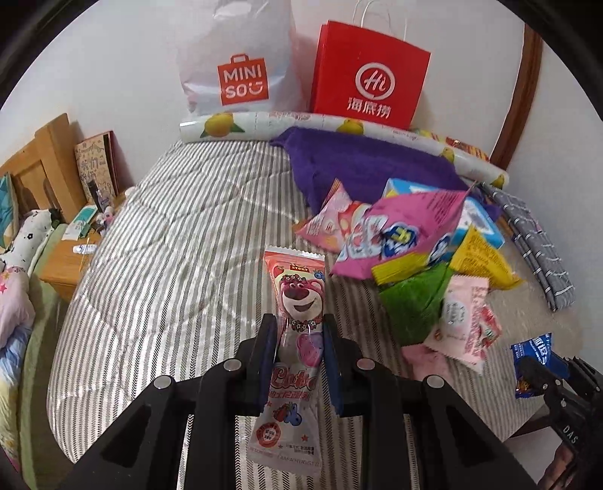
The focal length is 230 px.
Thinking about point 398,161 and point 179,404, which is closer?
point 179,404

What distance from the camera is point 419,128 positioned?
0.526 m

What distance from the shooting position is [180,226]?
236 mm

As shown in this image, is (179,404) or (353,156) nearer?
(179,404)

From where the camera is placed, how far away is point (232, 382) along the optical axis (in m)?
0.071

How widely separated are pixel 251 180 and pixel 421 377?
1.001 feet

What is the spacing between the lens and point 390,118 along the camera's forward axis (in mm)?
408

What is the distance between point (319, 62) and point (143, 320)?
1.657 feet

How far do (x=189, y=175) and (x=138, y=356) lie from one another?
0.871 feet

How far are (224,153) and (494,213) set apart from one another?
485 mm

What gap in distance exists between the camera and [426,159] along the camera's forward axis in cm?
41.0

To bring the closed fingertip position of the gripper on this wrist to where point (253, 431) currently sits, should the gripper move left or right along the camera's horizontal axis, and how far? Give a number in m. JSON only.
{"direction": "left", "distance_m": 0.020}

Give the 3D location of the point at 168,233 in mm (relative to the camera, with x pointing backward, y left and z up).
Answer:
(-228, 144, 32)

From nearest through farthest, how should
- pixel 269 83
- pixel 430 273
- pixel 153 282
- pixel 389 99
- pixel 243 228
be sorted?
pixel 430 273 → pixel 153 282 → pixel 243 228 → pixel 269 83 → pixel 389 99

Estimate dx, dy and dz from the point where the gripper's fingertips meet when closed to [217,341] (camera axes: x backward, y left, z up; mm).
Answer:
(-32, 61, -26)

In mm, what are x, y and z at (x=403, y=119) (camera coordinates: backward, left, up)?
(-408, -235, 318)

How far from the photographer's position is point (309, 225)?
0.219 m

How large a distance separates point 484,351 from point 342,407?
0.696 ft

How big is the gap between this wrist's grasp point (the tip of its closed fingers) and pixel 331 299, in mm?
72

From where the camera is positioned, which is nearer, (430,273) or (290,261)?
(290,261)

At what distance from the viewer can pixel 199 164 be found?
0.331 meters

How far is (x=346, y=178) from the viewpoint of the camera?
33.1cm

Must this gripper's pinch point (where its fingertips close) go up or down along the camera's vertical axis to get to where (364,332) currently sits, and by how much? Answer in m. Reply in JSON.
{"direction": "down", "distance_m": 0.024}

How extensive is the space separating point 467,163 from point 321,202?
476mm

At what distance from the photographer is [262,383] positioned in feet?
0.247

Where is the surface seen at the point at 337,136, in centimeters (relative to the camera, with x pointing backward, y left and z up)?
(-38.8, -7.5, 23.6)

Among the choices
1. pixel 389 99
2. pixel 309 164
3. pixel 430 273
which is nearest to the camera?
pixel 430 273
